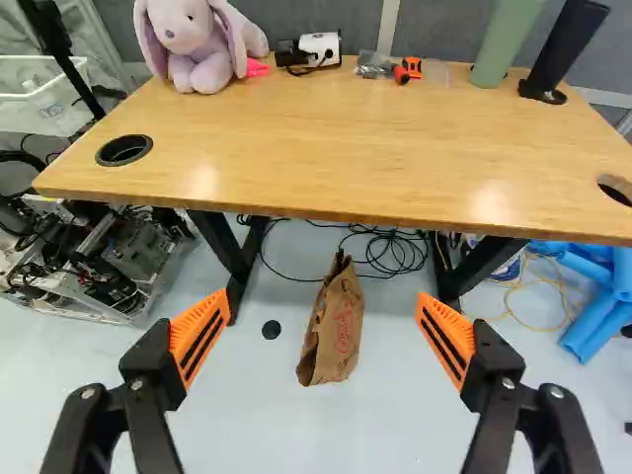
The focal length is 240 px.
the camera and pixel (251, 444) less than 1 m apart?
Yes
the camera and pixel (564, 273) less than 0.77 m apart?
No
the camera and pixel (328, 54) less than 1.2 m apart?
Yes
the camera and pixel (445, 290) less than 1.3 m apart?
Yes
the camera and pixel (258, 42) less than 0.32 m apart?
No
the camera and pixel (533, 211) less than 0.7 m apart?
Yes
